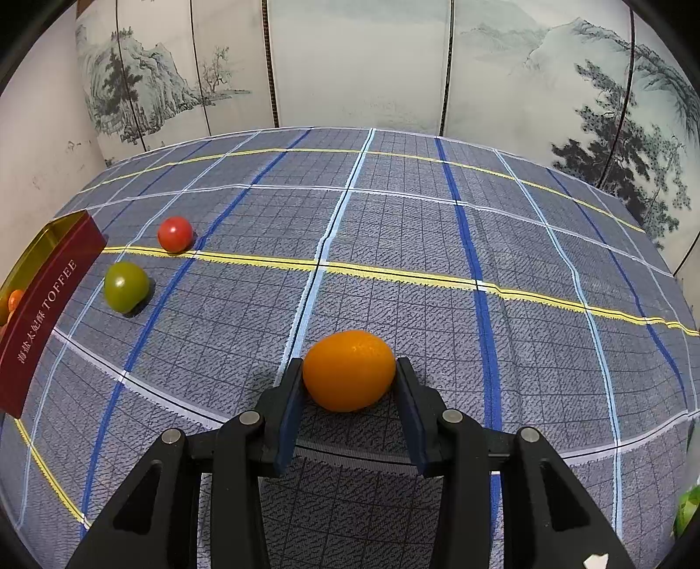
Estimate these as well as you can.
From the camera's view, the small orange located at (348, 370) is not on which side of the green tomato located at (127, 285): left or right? left
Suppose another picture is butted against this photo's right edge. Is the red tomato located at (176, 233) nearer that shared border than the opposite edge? no
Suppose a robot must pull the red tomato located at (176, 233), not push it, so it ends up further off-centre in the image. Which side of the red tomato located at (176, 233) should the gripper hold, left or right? left
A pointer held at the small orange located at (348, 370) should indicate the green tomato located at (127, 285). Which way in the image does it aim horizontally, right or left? left
